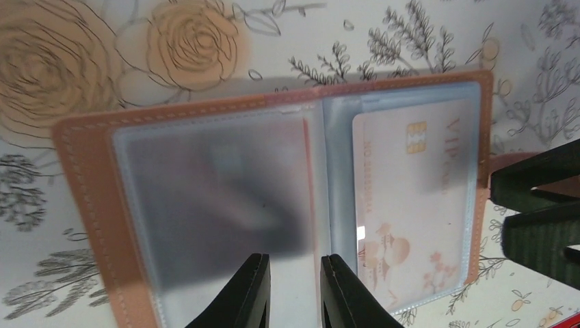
Question: Which of the point at (249, 156) or the point at (464, 158) is the shorter distance from the camera?
Answer: The point at (249, 156)

Question: Depth estimate for the card holder at (89, 206), please.
Answer: About 9 cm

Question: What's the length of the vector from the point at (510, 253) to the card holder at (89, 206)?
Answer: About 14 cm

Question: What's the z-distance of the point at (510, 253) from the camera?
Answer: About 10 cm

Question: Depth of the point at (373, 231) from the viewer?
Answer: About 11 cm

Question: The point at (513, 299) vs the point at (100, 251): is the first one nearer the camera? True or false?
Answer: False

